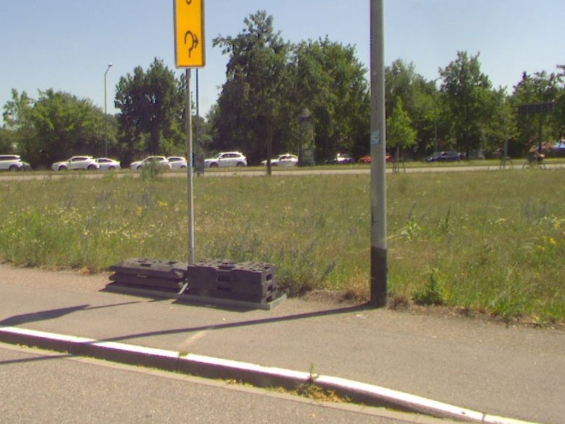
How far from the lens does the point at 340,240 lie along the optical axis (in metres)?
11.4

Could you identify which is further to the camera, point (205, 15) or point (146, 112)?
point (146, 112)

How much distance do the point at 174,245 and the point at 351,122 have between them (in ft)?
232

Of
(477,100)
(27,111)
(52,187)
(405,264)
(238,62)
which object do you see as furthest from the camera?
(477,100)

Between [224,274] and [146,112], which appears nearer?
[224,274]

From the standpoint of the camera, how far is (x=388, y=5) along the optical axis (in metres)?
6.73

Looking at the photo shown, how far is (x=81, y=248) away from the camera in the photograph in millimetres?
8737

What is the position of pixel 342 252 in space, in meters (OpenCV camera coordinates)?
(0.79, 0.52, 9.95)

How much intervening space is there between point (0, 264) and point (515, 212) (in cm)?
1346

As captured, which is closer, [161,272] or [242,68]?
[161,272]

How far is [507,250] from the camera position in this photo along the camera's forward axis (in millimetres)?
9711

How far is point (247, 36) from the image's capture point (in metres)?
45.6

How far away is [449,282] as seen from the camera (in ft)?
23.6

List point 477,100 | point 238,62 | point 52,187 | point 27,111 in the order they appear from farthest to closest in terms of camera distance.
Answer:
point 477,100
point 27,111
point 238,62
point 52,187

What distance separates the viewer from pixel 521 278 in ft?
24.2

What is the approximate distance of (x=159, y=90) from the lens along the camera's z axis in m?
66.5

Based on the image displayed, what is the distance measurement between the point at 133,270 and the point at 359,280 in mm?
2283

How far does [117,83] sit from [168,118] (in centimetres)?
639

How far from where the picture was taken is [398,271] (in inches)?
321

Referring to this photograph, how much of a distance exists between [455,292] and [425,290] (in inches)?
11.7

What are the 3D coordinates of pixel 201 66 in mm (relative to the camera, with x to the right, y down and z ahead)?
(-846, -1459, 7055)

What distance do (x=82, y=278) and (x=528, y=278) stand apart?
191 inches

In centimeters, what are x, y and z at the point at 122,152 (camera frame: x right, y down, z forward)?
(-1764, -629, 7381)
